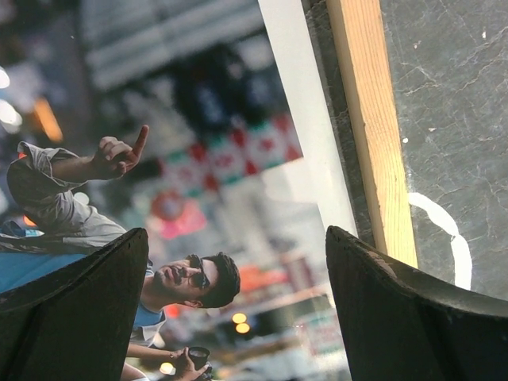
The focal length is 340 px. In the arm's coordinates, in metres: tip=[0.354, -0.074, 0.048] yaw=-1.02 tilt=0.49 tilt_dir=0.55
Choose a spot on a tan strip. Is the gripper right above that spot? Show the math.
Tan strip: pixel (356, 24)
Where the gripper would land: (235, 202)
Gap right in the picture ~ 0.048 m
Gap up in the picture ~ 0.083 m
Picture right, in the arm's axes = (cos(yaw), sin(yaw)) = (cos(-1.02), sin(-1.02)) = (0.523, -0.852)
Picture up, in the arm's axes = (-sin(yaw), cos(yaw)) = (0.852, 0.523)
Move = gap right * picture right + gap up * picture up = 0.048 * (0.523, -0.852) + 0.083 * (0.852, 0.523) = (0.096, 0.003) m
Target = tip + move = (0.354, -0.074) + (0.096, 0.003) = (0.450, -0.071) m
Distance to move = sqrt(0.096**2 + 0.003**2) = 0.096 m
Lined up (within 0.02 m)? 0.096 >= 0.02, so no
